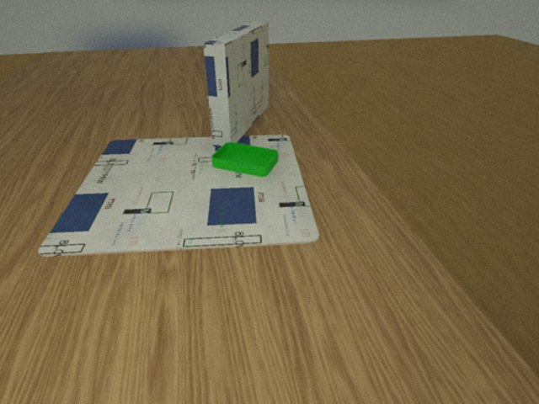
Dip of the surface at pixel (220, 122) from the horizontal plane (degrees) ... 90
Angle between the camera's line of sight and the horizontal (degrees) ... 35
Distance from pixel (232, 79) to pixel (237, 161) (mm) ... 128
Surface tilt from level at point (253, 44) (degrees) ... 90
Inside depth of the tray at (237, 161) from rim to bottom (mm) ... 14
